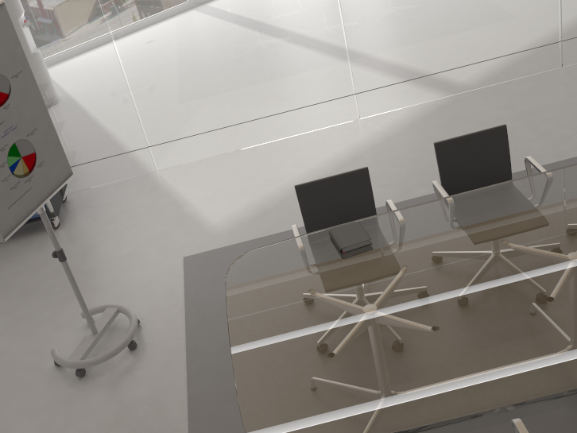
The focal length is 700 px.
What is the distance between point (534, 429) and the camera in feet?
10.6

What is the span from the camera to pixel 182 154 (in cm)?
625

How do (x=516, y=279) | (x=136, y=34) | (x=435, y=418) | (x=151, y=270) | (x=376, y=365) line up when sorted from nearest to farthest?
1. (x=435, y=418)
2. (x=376, y=365)
3. (x=516, y=279)
4. (x=151, y=270)
5. (x=136, y=34)

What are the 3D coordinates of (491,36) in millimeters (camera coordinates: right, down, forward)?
(1763, -1562, 6129)

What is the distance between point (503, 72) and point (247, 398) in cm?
459

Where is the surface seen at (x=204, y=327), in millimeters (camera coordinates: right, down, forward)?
(-510, 675, 4301)

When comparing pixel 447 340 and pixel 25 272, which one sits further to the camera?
pixel 25 272

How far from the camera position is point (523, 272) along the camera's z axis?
3036 millimetres

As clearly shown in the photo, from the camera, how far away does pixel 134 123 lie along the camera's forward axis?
19.8ft

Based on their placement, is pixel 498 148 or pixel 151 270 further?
pixel 151 270

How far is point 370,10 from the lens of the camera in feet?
19.2

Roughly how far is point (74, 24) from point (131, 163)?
4.29 ft

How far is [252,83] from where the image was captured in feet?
19.7

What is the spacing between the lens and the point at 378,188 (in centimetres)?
526

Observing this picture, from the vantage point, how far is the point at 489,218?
11.2ft

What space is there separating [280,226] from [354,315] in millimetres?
2137

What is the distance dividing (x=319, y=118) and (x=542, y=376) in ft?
13.3

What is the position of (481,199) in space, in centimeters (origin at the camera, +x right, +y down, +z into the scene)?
(96, -8, 356)

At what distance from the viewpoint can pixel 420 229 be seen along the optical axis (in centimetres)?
345

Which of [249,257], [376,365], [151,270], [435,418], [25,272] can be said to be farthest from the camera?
[25,272]

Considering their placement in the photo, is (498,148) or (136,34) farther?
(136,34)

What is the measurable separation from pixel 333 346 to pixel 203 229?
2564 millimetres

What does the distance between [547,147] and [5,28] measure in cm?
382
